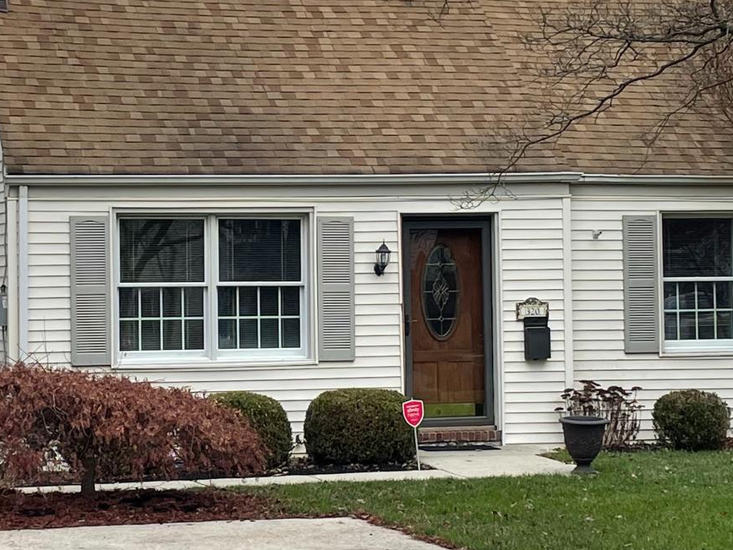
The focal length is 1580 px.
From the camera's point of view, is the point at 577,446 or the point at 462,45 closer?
the point at 577,446

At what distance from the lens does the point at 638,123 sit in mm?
17545

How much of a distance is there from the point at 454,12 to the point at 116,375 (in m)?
6.45

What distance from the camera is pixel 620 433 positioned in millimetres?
16297

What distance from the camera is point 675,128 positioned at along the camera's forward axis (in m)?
17.6

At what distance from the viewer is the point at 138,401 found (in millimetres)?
11320

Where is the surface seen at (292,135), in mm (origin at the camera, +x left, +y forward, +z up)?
(775, 16306, 1446)

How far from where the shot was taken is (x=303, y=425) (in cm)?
1576

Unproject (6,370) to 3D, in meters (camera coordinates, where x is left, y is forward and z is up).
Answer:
(2.67, 11.55, -0.71)

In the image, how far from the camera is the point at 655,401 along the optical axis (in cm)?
1660

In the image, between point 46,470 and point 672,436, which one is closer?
point 46,470

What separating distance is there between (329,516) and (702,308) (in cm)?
707

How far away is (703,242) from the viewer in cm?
1747

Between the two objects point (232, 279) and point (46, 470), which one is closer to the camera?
point (46, 470)

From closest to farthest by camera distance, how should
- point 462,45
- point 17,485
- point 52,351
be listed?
1. point 17,485
2. point 52,351
3. point 462,45

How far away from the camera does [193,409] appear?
11602 millimetres

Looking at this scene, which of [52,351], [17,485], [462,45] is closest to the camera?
[17,485]

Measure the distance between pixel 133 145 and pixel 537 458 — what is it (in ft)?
16.5

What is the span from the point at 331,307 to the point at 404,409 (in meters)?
2.21

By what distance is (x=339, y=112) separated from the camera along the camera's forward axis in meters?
16.8

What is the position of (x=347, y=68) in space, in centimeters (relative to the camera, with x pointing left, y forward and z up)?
(22, 1740, 228)

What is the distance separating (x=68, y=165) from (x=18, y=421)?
187 inches

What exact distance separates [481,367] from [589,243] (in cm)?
173
